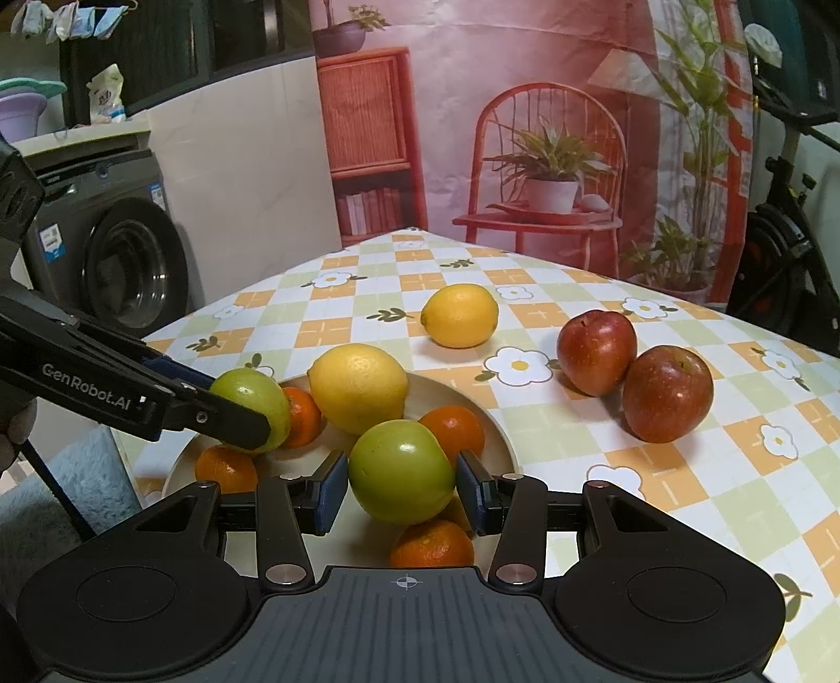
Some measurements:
Input: Moving sideways, through which edge could the washing machine located at [121, 258] leave the frame after the shorter trip: left or right?
A) right
B) left
Output: B) left
Input: If this photo were flipped top-to-bottom, on which side of centre would the washing machine located at [121, 258] be: left or right?
A) right
B) left
Output: B) left
